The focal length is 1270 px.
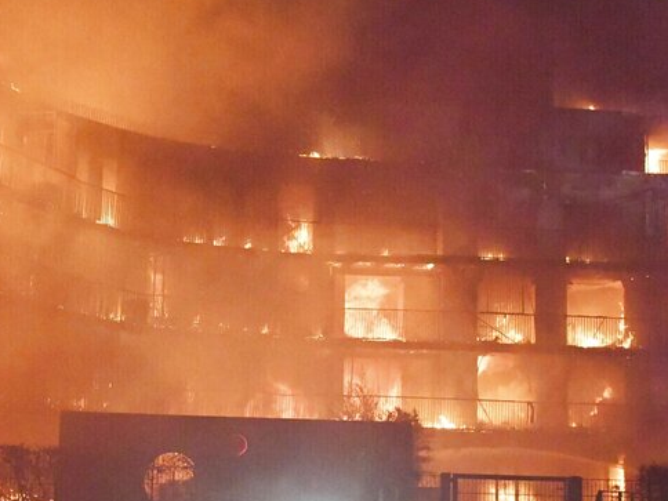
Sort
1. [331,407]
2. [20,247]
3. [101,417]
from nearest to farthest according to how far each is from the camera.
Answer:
[101,417], [20,247], [331,407]

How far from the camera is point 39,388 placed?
27042 millimetres

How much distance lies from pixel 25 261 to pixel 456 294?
12.4 metres

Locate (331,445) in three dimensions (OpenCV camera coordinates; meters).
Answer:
(-0.03, 2.45, 16.09)

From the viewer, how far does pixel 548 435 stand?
3318 cm

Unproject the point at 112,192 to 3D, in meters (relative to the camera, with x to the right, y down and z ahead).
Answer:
(-5.35, -1.41, 30.50)

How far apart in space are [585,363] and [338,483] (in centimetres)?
1978

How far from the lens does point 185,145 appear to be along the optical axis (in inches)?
1289

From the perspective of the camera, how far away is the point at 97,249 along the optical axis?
29.8 metres

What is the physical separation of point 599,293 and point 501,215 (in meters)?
3.55

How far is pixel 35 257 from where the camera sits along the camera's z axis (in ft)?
89.9

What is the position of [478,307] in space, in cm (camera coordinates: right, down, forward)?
(383, 152, 3459)

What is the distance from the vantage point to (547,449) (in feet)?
109

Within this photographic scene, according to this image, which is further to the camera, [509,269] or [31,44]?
[509,269]

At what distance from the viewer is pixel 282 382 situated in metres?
32.5

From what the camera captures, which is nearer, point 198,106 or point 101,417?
point 101,417

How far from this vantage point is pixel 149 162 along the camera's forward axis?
31964 mm

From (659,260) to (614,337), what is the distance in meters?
2.38

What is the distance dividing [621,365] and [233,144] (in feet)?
39.0

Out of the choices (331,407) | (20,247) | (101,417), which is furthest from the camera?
(331,407)

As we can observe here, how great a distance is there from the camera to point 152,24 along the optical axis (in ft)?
97.5

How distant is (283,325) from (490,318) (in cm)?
567

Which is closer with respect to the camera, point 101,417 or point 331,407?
point 101,417
